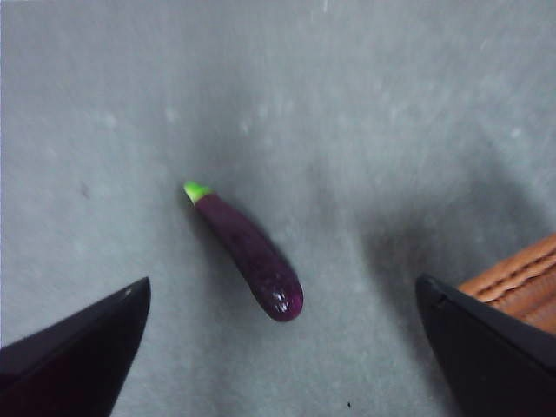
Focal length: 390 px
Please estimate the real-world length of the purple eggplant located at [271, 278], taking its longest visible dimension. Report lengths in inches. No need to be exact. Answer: 6 inches
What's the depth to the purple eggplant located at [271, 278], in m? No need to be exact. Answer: 0.36 meters
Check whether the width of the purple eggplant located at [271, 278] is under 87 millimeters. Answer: yes
